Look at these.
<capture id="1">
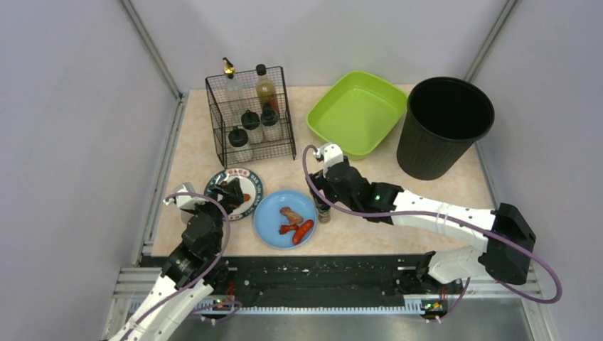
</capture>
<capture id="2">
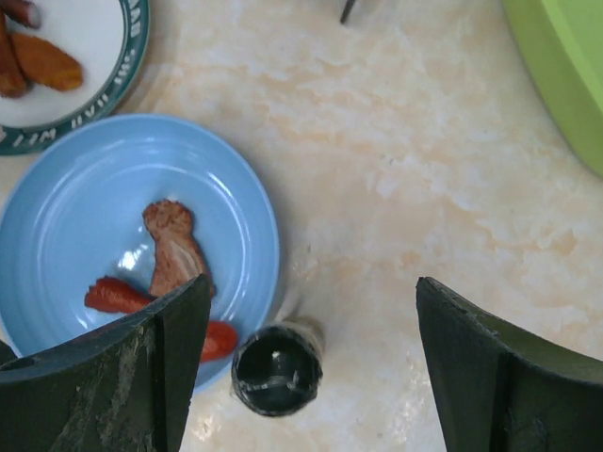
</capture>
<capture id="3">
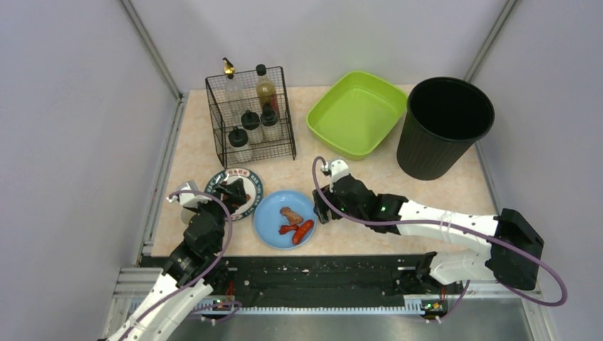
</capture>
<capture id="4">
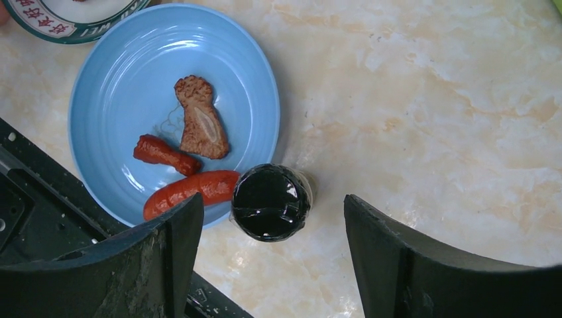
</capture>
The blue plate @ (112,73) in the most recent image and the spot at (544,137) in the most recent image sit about 37.1 cm from each other.
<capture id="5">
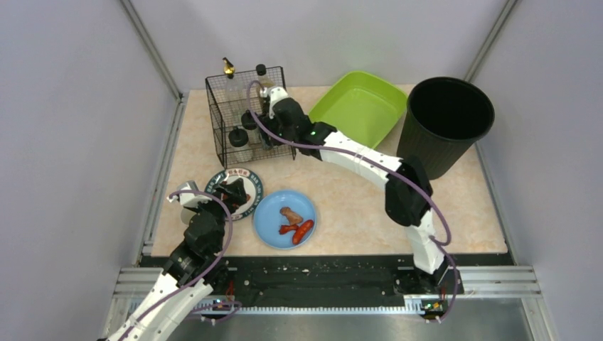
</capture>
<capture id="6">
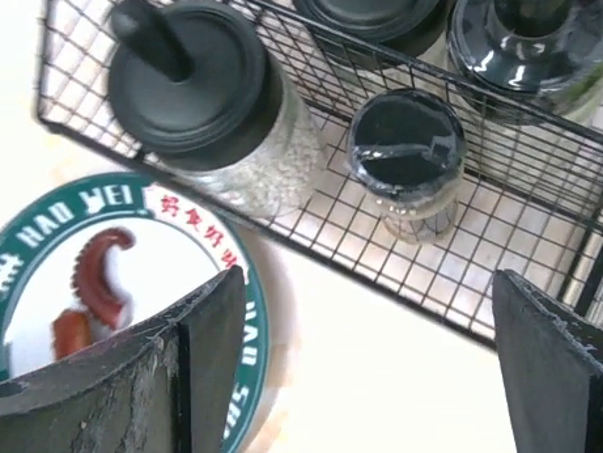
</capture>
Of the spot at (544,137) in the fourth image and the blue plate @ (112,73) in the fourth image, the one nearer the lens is the spot at (544,137) in the fourth image.
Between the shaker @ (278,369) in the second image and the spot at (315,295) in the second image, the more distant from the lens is the spot at (315,295) in the second image.
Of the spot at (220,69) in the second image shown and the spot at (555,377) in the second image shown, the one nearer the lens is the spot at (555,377) in the second image shown.
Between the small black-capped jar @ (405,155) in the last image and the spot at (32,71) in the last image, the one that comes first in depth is the small black-capped jar @ (405,155) in the last image.
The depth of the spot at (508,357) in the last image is 12.5 cm.
